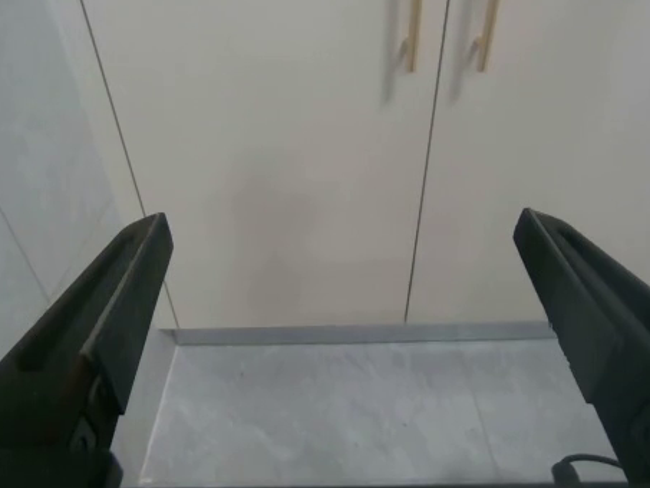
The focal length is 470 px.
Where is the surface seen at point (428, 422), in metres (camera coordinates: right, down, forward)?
(0.169, 0.294, 0.770)

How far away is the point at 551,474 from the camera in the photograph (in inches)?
27.91

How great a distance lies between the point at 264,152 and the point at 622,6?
43.5cm

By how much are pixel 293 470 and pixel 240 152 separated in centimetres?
47.5

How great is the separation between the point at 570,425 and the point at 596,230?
32.1 centimetres

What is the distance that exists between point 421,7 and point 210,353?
66.8 centimetres

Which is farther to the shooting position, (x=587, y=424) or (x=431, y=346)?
(x=431, y=346)

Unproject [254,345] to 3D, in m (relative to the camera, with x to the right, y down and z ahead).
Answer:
(-0.136, 0.194, 0.890)

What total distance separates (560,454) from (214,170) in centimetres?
67.2

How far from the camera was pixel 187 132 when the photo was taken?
57.2cm

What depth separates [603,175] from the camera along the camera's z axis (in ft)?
2.153

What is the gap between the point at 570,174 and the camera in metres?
0.650

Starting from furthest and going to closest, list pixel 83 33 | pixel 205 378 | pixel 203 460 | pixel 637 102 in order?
1. pixel 205 378
2. pixel 203 460
3. pixel 637 102
4. pixel 83 33

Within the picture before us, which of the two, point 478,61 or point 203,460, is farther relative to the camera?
point 203,460

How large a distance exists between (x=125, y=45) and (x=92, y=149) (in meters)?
0.135

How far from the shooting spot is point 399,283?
0.756 metres

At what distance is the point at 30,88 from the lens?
0.452 metres

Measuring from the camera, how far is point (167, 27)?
0.498 meters

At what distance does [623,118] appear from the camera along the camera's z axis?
0.605 m

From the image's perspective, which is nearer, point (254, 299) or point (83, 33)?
point (83, 33)

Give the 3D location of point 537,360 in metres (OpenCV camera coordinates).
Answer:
(0.390, 0.216, 0.868)

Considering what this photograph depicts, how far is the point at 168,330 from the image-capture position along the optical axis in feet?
2.730

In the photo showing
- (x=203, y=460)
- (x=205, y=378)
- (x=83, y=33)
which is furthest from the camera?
(x=205, y=378)
